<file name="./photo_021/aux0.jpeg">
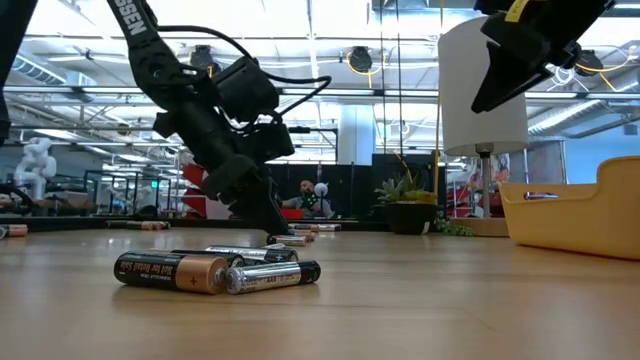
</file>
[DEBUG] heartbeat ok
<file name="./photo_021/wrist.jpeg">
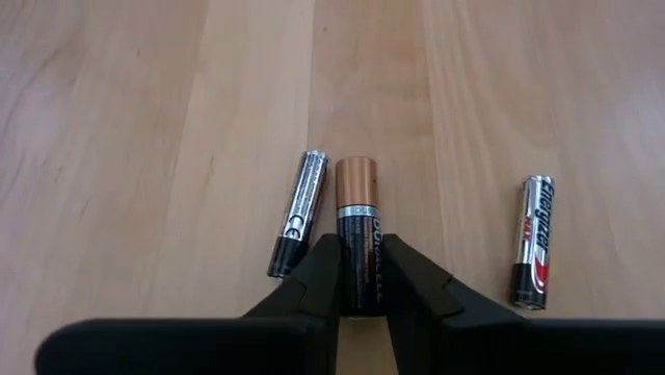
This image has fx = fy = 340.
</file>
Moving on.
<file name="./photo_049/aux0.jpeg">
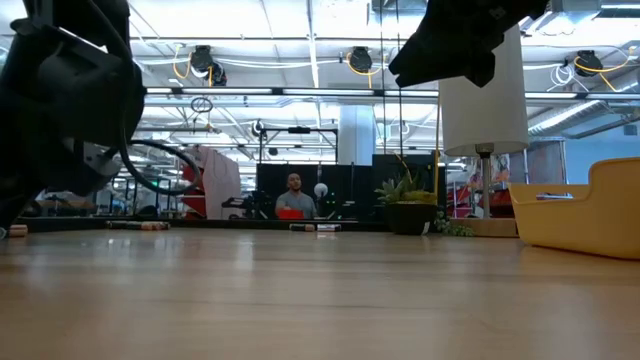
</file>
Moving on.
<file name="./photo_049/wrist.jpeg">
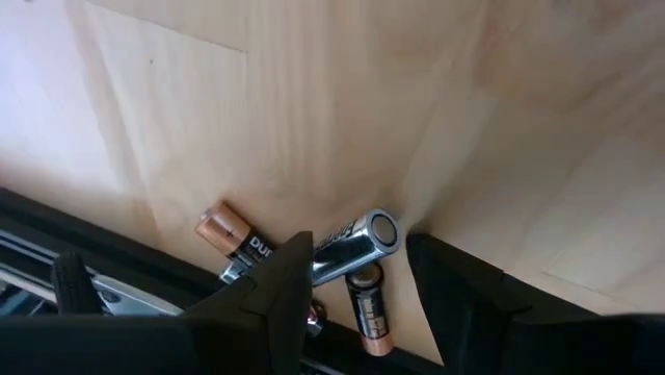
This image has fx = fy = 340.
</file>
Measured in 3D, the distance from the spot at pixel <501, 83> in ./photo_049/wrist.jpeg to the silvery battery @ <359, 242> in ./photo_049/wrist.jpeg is 5.5 cm.
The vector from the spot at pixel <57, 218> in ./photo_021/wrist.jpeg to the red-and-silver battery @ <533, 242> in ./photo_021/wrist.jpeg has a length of 14.4 cm.
